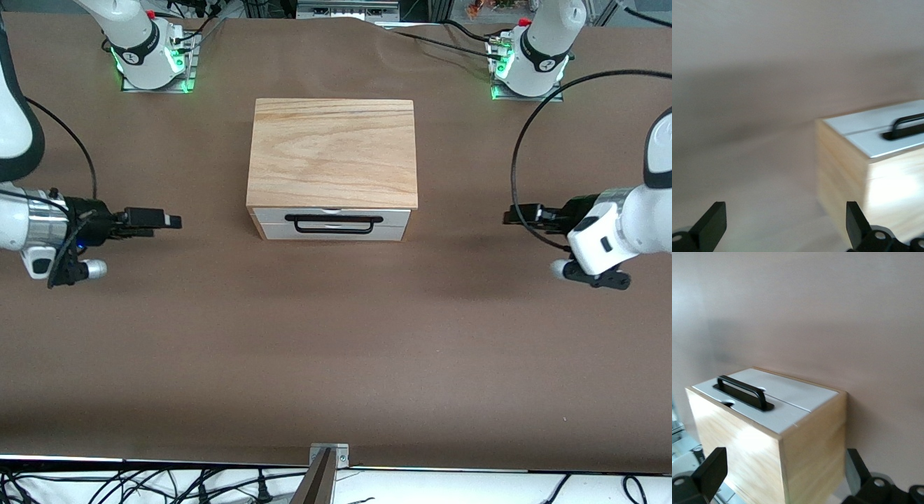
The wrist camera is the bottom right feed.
Q1. The handle located at (x=742, y=391) within 10 cm of the fingers' ends? Write 1 for yes and 0 for no.
A1. 0

